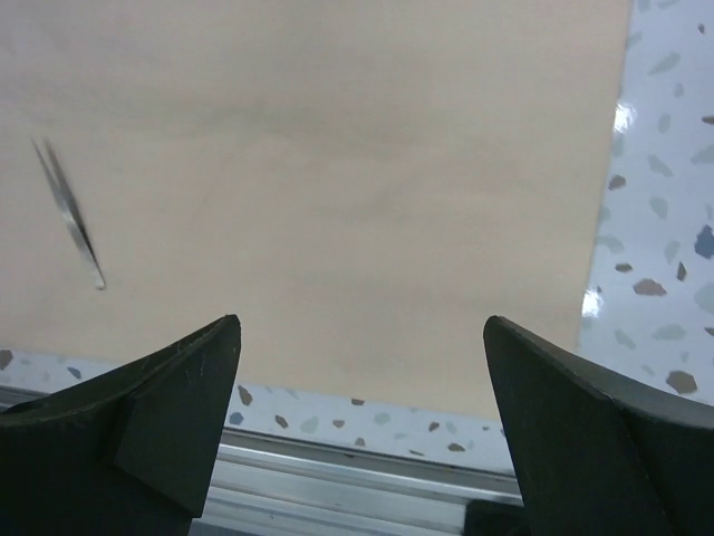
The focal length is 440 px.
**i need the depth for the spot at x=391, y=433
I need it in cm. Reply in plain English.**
The spot at x=391, y=433 is at a depth of 36.1 centimetres.

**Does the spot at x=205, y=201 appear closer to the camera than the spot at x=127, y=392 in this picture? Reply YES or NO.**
NO.

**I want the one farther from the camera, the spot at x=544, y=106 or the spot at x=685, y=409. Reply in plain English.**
Seen from the camera, of the spot at x=544, y=106 and the spot at x=685, y=409 the further one is the spot at x=544, y=106.

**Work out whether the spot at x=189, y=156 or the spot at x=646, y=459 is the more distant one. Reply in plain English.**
Given the spot at x=189, y=156 and the spot at x=646, y=459, the farther one from the lens is the spot at x=189, y=156.

